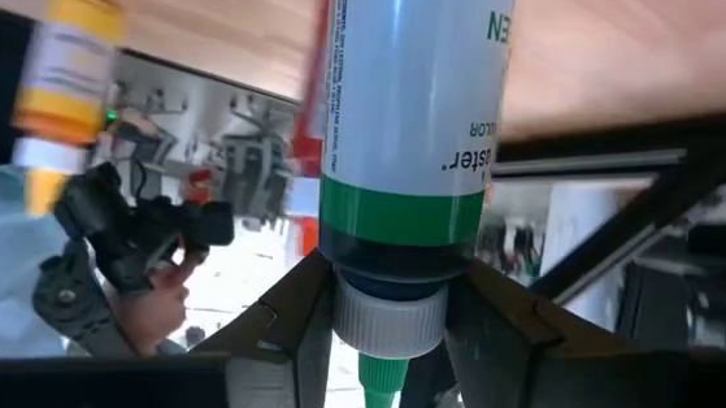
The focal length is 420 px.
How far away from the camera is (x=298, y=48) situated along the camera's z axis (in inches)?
9.54

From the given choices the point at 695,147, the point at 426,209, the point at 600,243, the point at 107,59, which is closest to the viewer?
the point at 426,209

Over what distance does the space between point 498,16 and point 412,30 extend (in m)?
0.02

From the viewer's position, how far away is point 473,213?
84 mm

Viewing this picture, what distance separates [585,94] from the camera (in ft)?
0.77

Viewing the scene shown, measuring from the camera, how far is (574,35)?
177 millimetres

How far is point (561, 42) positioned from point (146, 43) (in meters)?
0.25

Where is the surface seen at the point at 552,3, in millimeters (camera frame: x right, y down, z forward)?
(72, -76, 159)

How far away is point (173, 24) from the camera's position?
239 millimetres

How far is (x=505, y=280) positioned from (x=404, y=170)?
31 millimetres

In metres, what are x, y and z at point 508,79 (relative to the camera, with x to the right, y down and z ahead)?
(0.080, -0.069, 0.234)

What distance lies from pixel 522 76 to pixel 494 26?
6.60 inches

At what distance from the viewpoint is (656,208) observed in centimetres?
25.3

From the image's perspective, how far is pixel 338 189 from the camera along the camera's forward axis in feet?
0.28

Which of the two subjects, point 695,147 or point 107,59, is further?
point 695,147

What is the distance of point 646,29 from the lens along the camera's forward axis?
0.17 metres

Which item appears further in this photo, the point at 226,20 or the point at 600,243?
the point at 600,243

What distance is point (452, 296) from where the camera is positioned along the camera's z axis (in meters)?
0.10

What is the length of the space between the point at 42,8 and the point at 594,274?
0.39m

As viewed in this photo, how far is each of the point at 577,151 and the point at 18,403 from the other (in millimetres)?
340

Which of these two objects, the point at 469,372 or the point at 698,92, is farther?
the point at 698,92

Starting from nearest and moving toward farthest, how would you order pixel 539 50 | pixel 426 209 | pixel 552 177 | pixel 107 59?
pixel 426 209 → pixel 539 50 → pixel 107 59 → pixel 552 177

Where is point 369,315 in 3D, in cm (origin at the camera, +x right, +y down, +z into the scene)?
(0.1, 2.3, 8.8)
